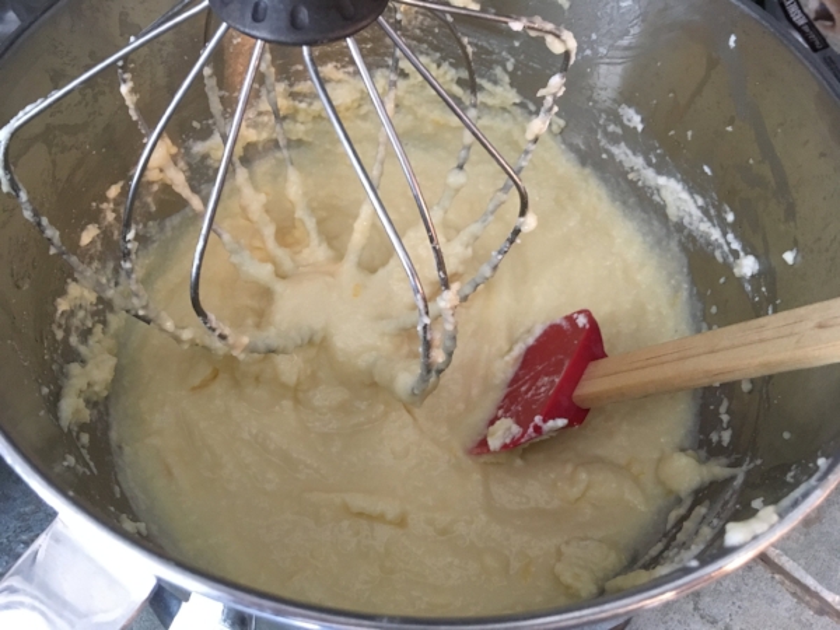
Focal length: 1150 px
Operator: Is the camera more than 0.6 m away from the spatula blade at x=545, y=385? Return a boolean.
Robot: False
